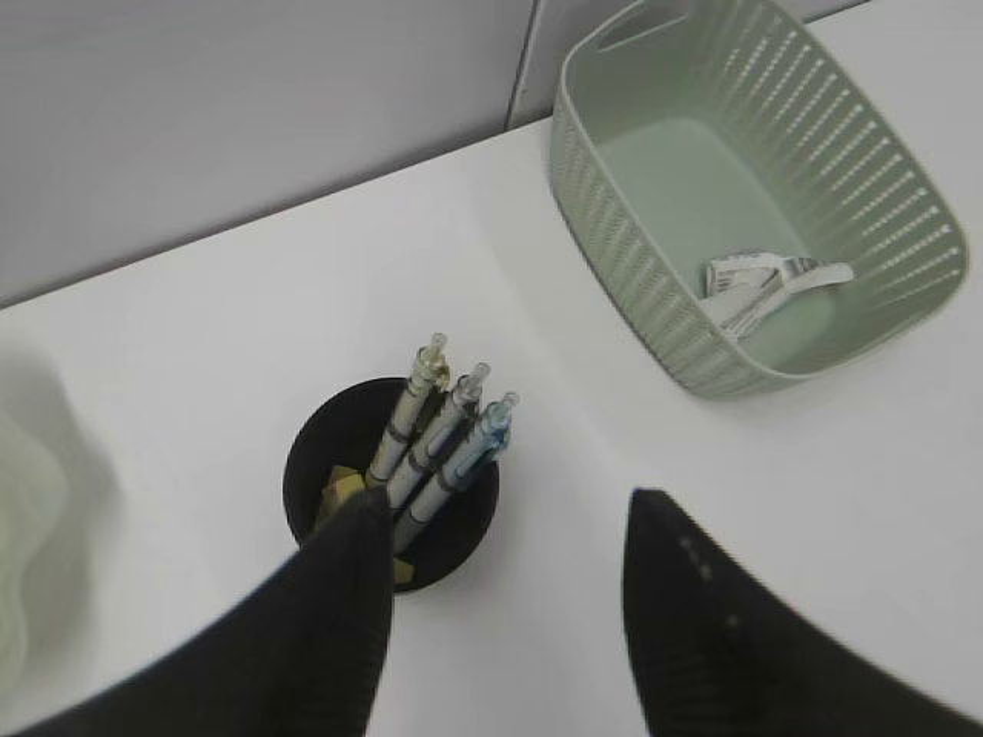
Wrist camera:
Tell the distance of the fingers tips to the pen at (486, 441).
16.8 centimeters.
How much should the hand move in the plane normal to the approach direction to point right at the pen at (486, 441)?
0.6 centimeters to the left and 6.3 centimeters down.
